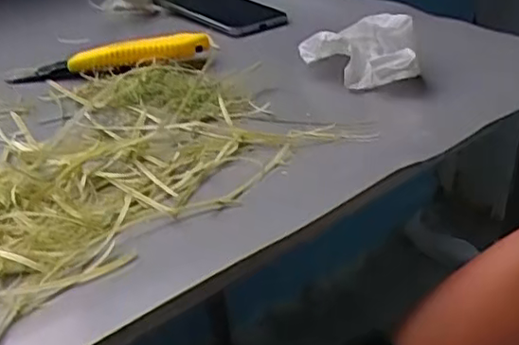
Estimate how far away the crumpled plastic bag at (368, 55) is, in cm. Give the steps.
Opposite edges: (298, 54), (413, 23)
True size: about 9.7 cm
Apparent size = sqrt((413 - 298)^2 + (54 - 23)^2) = 119 px
Focal length: about 630 px
Depth = focal length * true size / apparent size = 630 * 9.7 / 119 = 51.4 cm
